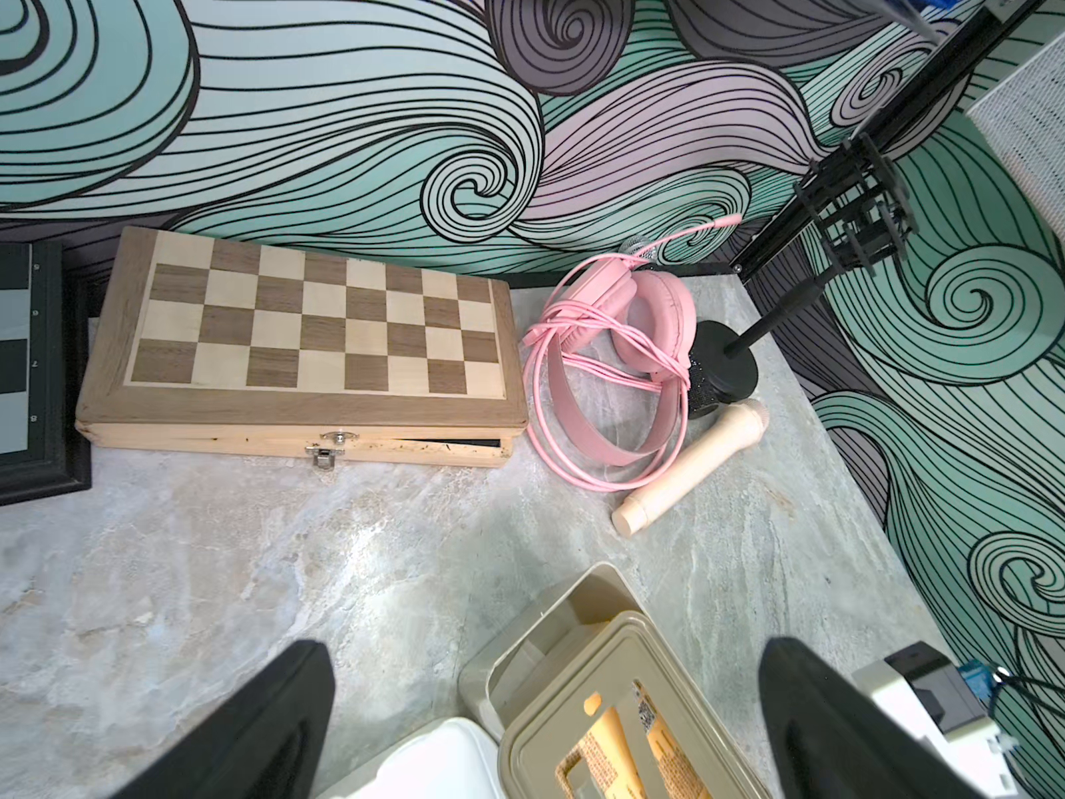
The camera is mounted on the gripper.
Input: To reach where the wooden handle at 737,431 sits, must the wooden chess case at 209,317 move closer to the camera or farther from the camera?
Options: farther | closer
Output: farther
Input: In the frame, is the wooden chess case at 209,317 to the right or to the left of the wooden handle at 737,431?
Options: right | left
Output: left
Input: Is the wooden chess case at 209,317 wider than what fits between fingers that open to 0.07 metres?
Options: No | Yes
Output: Yes
